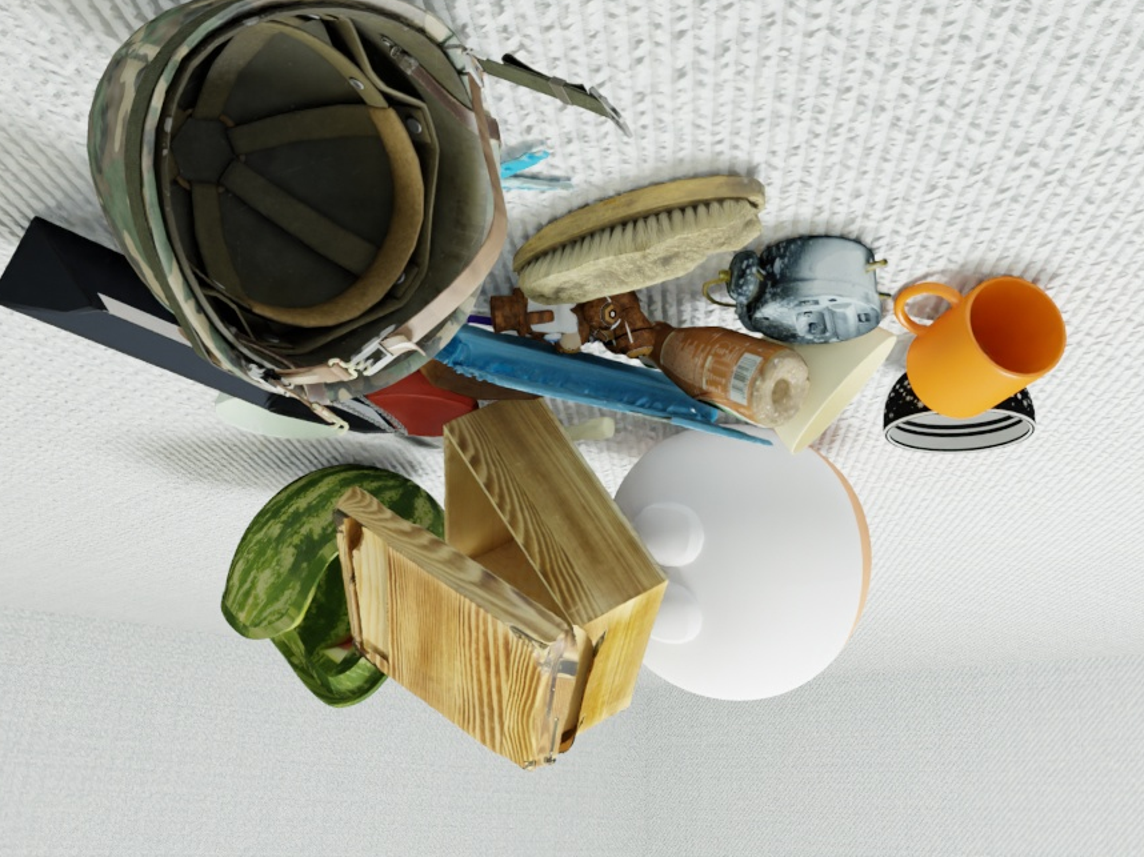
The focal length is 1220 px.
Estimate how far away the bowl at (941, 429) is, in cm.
100.8
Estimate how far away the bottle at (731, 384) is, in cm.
90.6
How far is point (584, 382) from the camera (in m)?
0.891
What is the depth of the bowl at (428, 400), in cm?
112.1
